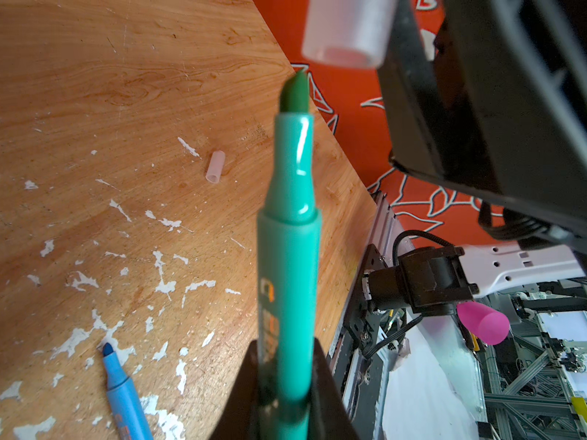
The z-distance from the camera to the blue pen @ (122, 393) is 0.16 meters.
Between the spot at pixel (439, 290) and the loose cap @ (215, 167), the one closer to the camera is the loose cap @ (215, 167).
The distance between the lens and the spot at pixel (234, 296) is 0.25 meters.
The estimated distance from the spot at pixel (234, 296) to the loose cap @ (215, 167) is 0.14 meters.
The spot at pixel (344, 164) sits 0.57 meters from the camera.
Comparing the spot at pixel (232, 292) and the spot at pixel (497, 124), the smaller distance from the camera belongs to the spot at pixel (497, 124).
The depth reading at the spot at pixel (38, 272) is 0.15 meters.
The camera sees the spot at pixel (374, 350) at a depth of 0.39 meters.
